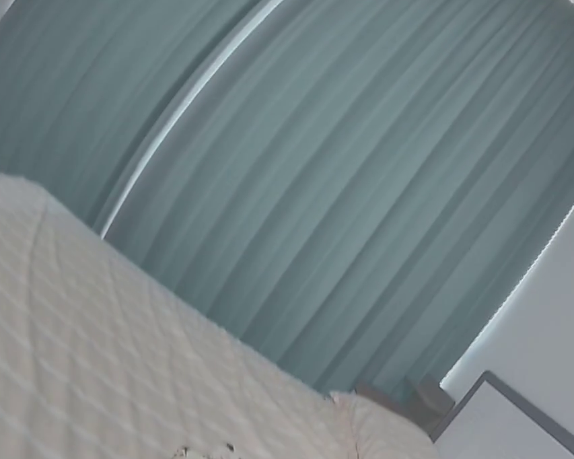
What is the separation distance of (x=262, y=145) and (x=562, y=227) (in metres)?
1.515

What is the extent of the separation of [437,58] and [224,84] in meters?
1.000

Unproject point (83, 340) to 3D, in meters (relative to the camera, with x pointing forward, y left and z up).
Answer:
(0.711, 0.454, -0.212)

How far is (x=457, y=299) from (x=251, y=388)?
3.642ft

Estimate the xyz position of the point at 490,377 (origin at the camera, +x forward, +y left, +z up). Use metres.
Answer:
(1.117, -0.789, -0.556)

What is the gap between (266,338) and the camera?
62.87 inches

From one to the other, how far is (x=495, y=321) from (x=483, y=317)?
7.4cm

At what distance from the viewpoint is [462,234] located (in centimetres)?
153.2

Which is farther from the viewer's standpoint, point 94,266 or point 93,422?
point 94,266

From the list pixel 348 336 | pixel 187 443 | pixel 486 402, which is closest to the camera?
pixel 187 443

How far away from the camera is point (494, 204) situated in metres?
1.518

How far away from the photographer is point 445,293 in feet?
5.035

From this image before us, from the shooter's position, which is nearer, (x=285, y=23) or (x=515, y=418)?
(x=515, y=418)

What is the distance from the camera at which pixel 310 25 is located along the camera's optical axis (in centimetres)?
165.3

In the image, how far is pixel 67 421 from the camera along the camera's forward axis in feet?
1.572

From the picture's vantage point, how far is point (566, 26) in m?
1.513

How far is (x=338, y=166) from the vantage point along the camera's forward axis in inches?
63.05

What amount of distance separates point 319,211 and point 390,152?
42.4 cm

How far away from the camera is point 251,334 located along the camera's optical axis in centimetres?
160.4

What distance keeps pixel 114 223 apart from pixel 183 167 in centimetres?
43.2

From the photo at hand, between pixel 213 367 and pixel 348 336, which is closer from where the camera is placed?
pixel 213 367

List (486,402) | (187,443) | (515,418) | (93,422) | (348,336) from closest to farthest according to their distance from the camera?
(93,422), (187,443), (515,418), (486,402), (348,336)

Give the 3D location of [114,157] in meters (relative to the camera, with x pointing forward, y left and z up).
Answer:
(1.721, 0.838, 0.370)
